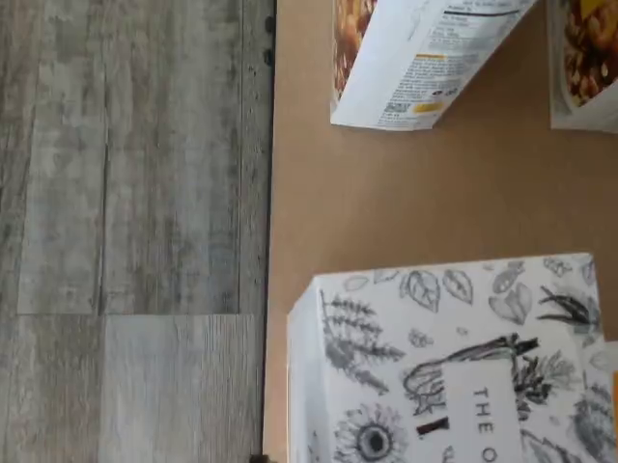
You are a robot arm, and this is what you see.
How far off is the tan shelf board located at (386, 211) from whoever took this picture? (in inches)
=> 12.6 inches, roughly.
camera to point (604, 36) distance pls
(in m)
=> Roughly 0.283 metres from the viewpoint.
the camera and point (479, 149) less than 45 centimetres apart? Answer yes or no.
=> Yes.
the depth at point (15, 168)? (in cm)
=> About 37.6 centimetres from the camera.
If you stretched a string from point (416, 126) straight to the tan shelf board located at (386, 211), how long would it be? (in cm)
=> Roughly 5.0 centimetres.
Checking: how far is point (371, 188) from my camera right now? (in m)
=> 0.321 metres, roughly.
